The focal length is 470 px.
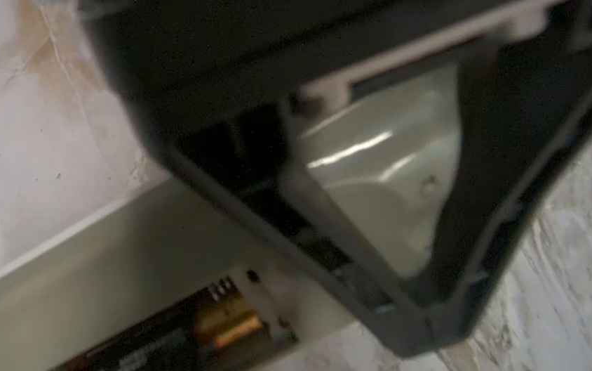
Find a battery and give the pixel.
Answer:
(130, 367)

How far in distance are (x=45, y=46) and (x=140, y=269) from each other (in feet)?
0.41

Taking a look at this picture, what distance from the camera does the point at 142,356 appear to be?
98 millimetres

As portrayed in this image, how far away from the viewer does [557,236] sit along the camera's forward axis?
35.4 centimetres

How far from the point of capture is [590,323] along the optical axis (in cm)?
35.3

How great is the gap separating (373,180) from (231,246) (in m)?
0.03

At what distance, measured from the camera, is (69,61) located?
173 mm

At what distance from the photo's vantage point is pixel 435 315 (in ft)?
0.32

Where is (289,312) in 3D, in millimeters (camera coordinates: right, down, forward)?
(-3, 22, 99)

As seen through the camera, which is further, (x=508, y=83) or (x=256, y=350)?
(x=256, y=350)

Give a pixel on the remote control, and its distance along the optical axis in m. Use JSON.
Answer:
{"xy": [21, 306], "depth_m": 0.085}

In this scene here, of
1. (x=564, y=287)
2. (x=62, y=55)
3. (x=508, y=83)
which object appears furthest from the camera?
(x=564, y=287)

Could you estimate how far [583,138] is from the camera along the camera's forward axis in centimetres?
7.5

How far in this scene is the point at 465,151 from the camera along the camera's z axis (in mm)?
87

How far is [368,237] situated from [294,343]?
0.03 m

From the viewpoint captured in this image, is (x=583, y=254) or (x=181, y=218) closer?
(x=181, y=218)

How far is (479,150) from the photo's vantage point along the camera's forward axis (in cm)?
8.4

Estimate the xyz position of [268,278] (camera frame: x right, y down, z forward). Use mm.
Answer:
(-6, 16, 93)
